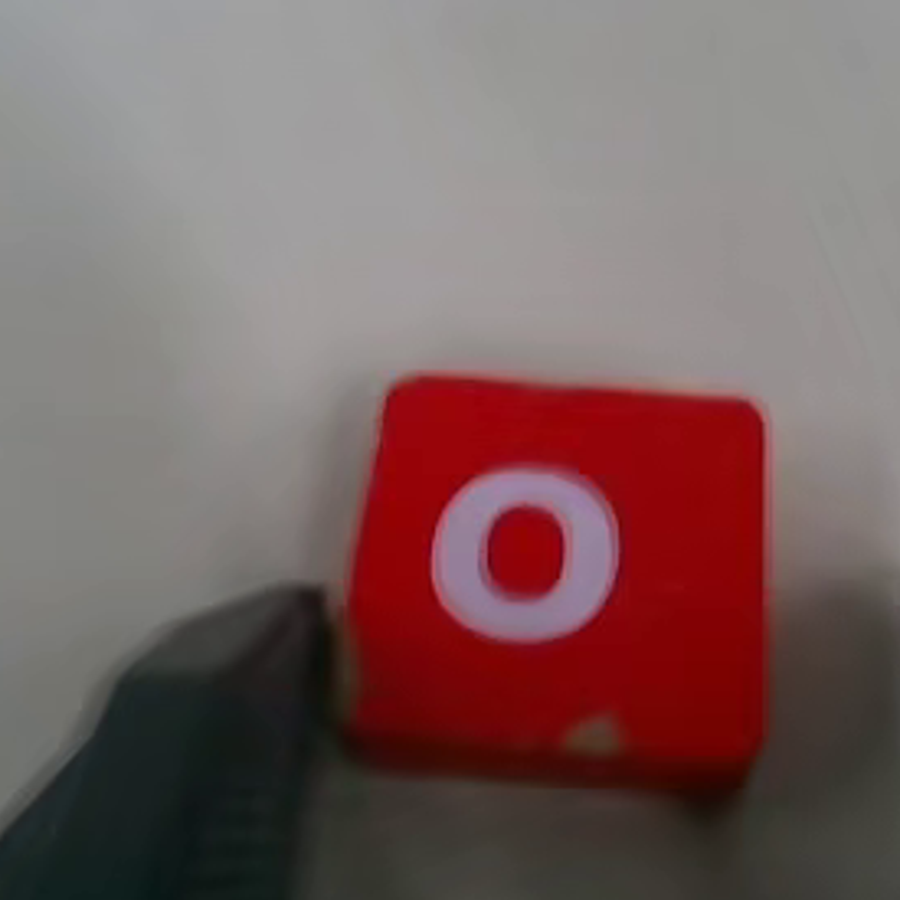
Q1. From this photo, how wide is the red block at (561, 558)?
A1. 31mm.

Q2. So how far away from us is the red block at (561, 558) in this picture?
A2. 97mm.

